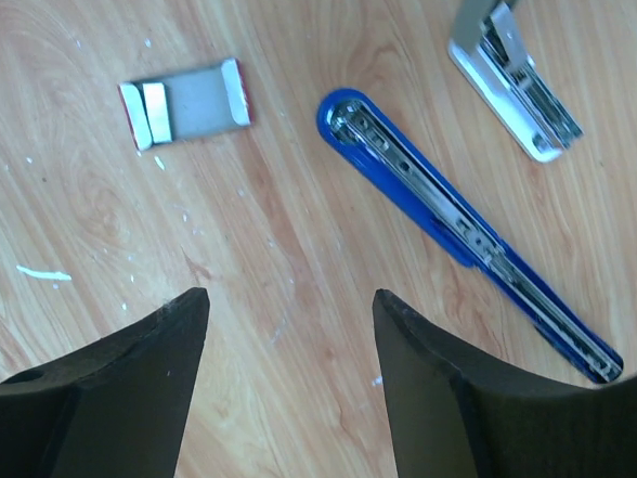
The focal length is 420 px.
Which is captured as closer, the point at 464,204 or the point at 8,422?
the point at 8,422

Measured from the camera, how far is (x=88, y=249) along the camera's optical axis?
0.271 m

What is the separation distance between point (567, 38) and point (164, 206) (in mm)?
285

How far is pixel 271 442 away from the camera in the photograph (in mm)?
319

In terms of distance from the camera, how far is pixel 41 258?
26.9 centimetres

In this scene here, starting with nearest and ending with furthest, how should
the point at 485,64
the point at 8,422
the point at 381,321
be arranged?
the point at 8,422, the point at 381,321, the point at 485,64

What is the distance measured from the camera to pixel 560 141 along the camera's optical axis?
26.2 centimetres

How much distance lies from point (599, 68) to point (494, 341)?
7.99 inches

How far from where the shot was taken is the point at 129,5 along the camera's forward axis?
0.800 ft

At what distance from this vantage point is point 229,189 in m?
0.274

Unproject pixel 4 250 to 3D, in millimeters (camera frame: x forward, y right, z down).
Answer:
(265, -203, 8)

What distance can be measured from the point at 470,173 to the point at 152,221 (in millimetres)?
216

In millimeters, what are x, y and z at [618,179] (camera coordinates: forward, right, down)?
(304, 214, -43)

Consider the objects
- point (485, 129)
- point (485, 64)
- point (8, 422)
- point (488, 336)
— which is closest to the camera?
point (8, 422)

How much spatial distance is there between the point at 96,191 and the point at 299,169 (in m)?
0.130

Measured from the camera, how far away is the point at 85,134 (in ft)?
0.840

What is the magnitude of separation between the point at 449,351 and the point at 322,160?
203 mm

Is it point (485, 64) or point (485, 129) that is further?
point (485, 129)

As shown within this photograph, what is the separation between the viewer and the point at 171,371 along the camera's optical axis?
10.8cm

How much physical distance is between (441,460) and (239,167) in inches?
8.89

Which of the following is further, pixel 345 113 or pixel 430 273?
pixel 430 273

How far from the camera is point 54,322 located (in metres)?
0.279

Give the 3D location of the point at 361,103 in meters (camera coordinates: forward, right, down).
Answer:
(0.257, 0.026, -0.082)
